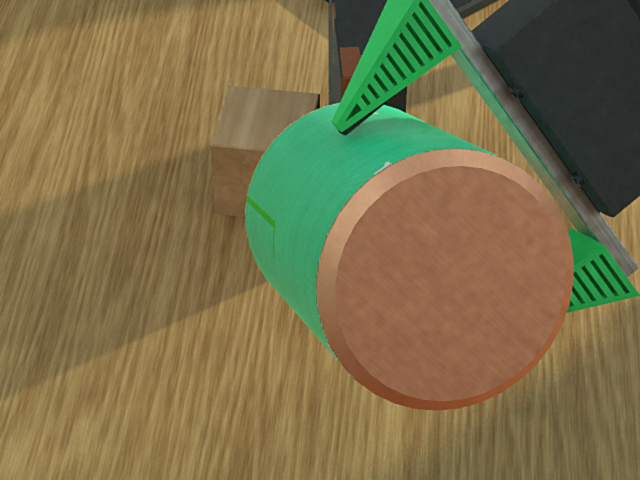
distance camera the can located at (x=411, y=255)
roughly 429 millimetres
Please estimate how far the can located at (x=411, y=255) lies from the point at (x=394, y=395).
roughly 40 millimetres
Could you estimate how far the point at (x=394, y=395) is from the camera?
roughly 438 millimetres
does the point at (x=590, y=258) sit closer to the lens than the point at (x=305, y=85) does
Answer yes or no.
yes
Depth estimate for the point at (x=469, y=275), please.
roughly 434 millimetres
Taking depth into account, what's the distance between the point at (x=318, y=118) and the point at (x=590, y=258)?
roughly 97 millimetres
